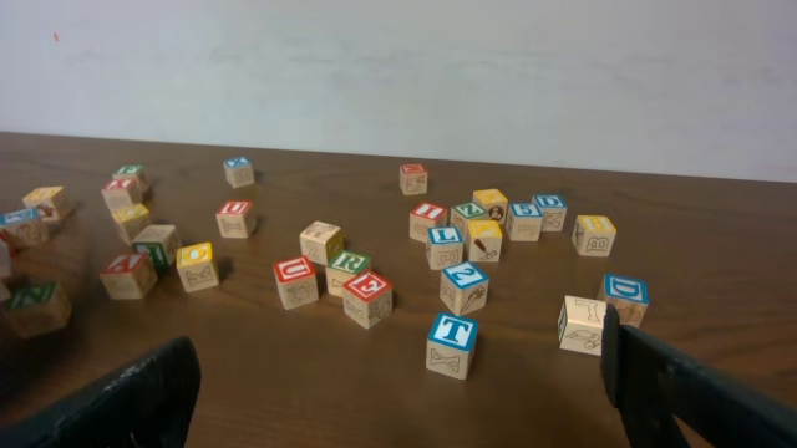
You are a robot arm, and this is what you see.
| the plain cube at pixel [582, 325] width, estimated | 3cm |
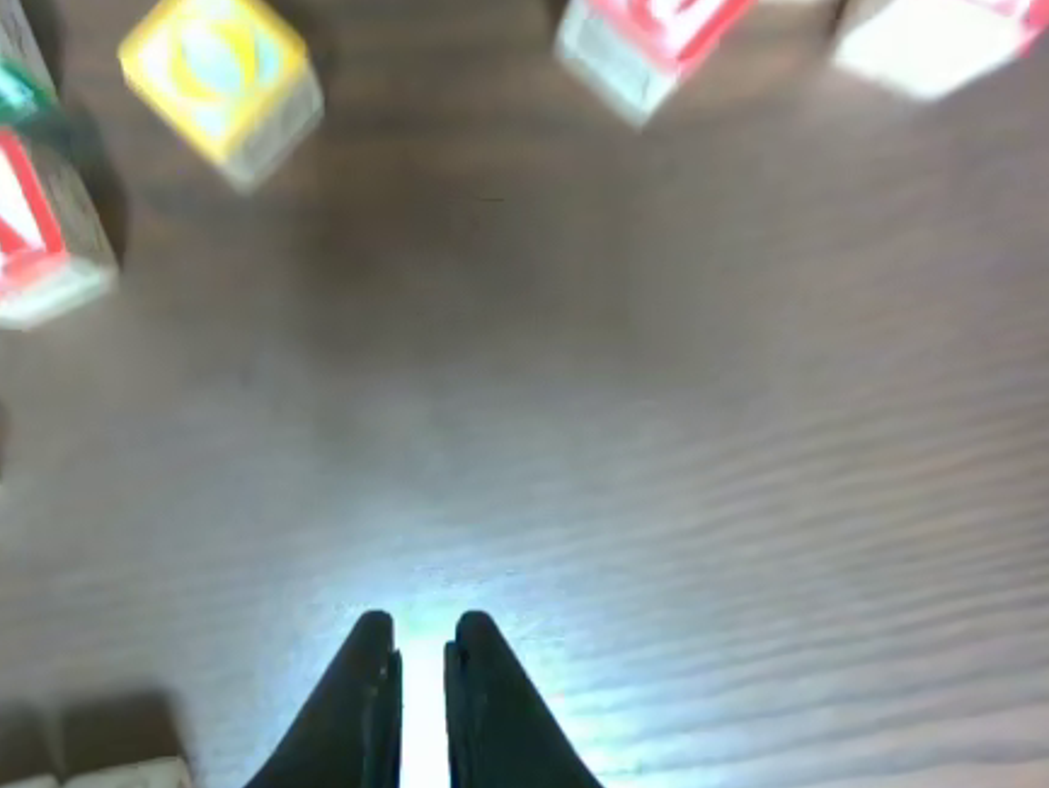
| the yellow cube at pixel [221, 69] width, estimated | 4cm |
